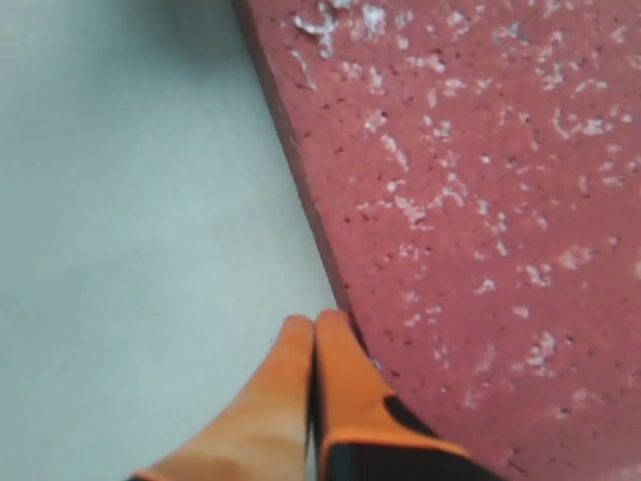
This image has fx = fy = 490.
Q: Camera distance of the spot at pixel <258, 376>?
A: 87 mm
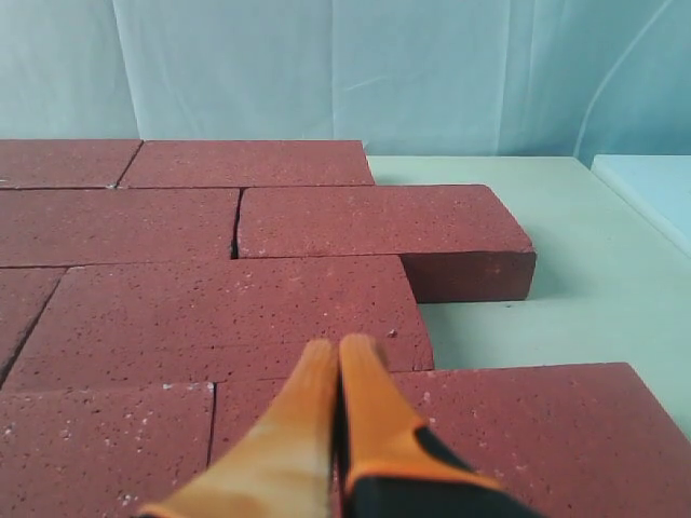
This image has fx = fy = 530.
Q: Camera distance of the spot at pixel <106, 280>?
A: 366 mm
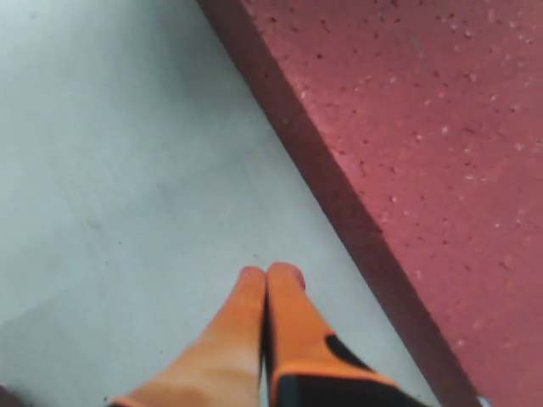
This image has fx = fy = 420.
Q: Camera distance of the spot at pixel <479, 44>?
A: 120 mm
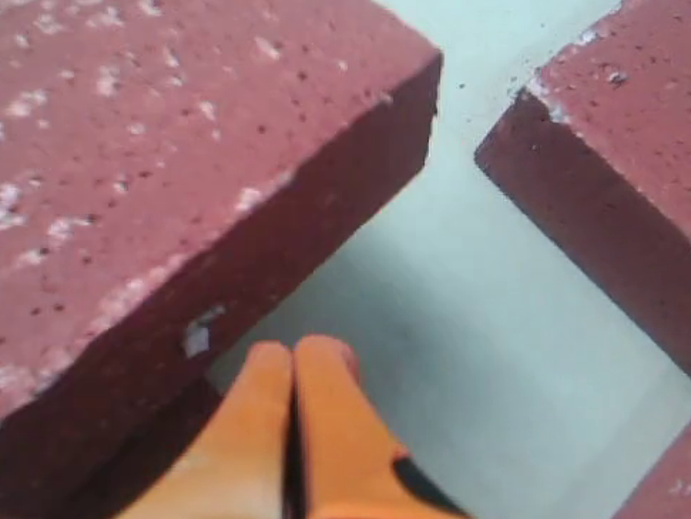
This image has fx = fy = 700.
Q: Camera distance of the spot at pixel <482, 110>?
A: 247 mm
